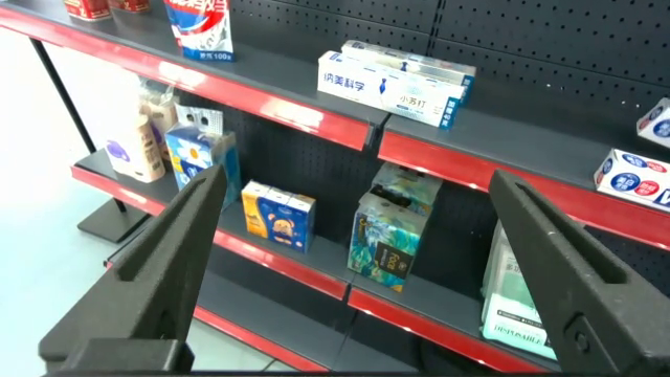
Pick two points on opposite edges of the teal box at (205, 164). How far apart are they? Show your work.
Real size ≈ 15.7 cm
Opposite edges: (174, 169), (238, 160)
Size in pixels = √((238 - 174)² + (169 - 160)²) = 65 px
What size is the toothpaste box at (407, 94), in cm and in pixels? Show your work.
Real size ≈ 21.7 cm
Opposite edges: (319, 71), (458, 108)
Size in pixels = √((458 - 319)² + (108 - 71)²) = 144 px
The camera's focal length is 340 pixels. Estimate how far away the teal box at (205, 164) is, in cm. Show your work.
Distance = focal length × real size / size in pixels = 340 × 15.7 / 65 = 82.1 cm
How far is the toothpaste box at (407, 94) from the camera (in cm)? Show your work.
Distance = focal length × real size / size in pixels = 340 × 21.7 / 144 = 51.2 cm
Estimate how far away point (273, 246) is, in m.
0.812
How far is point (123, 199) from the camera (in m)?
0.941
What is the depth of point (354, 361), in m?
0.990
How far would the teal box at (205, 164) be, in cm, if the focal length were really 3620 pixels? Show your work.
Distance = focal length × real size / size in pixels = 3620 × 15.7 / 65 = 874.4 cm
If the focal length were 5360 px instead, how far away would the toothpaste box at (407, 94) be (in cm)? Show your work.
Distance = focal length × real size / size in pixels = 5360 × 21.7 / 144 = 807.7 cm
